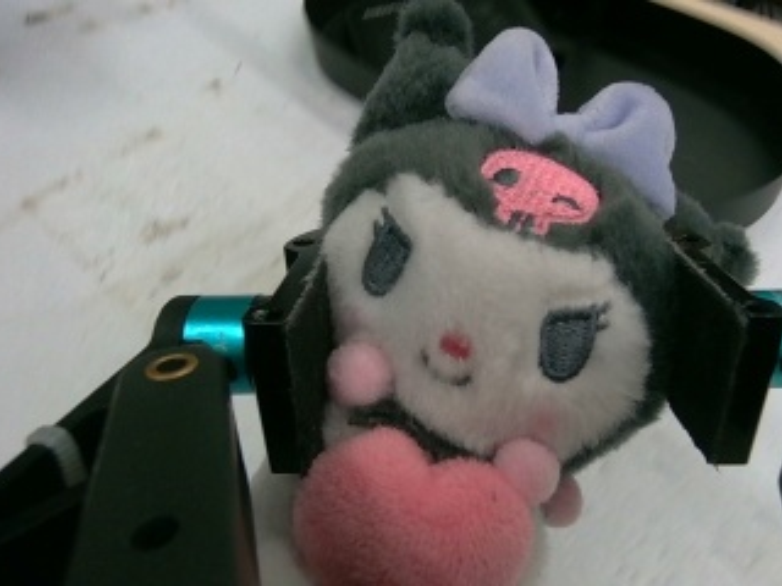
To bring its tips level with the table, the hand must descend 9 cm.
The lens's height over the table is 18 cm.
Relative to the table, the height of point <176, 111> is 0 cm.
